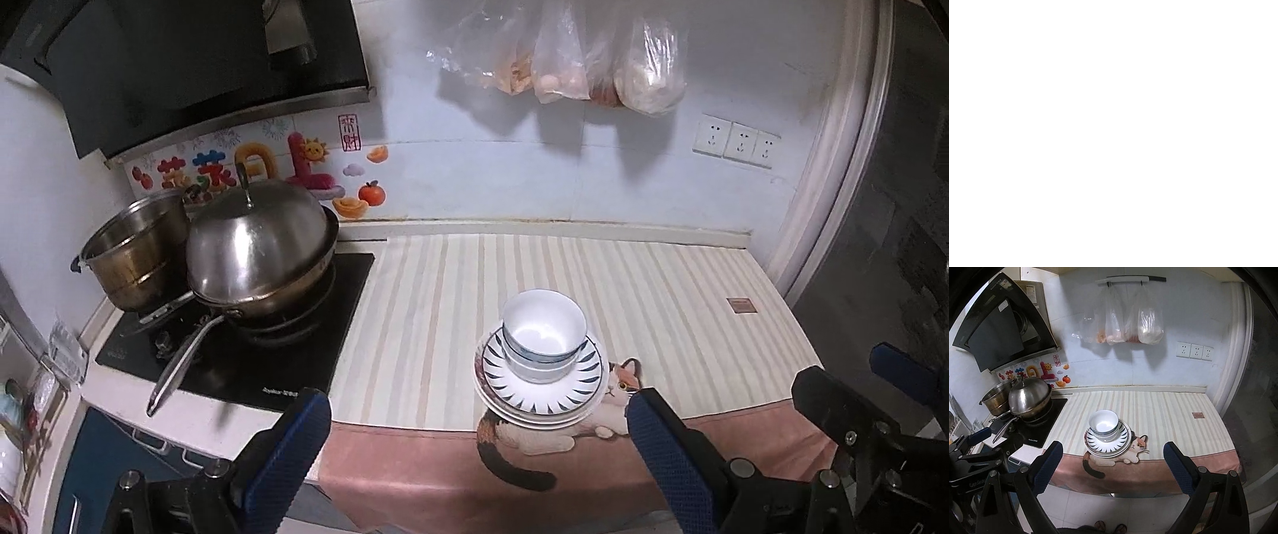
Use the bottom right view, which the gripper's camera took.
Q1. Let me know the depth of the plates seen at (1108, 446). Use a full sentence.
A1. Judging by eye, the plates seen at (1108, 446) are 50.6 cm from the camera.

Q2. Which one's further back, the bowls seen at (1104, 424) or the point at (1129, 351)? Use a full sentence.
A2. When the bowls seen at (1104, 424) and the point at (1129, 351) are compared by camera distance, the farther is the point at (1129, 351).

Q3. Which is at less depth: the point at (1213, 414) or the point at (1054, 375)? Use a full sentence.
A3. For the point at (1213, 414) versus the point at (1054, 375), closer to the camera is the point at (1213, 414).

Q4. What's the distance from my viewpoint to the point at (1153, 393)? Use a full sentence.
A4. Seen from the camera, the point at (1153, 393) lies at a depth of 79.2 cm.

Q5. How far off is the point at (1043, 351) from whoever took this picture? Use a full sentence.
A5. Judging by eye, the point at (1043, 351) is 58.9 cm from the camera.

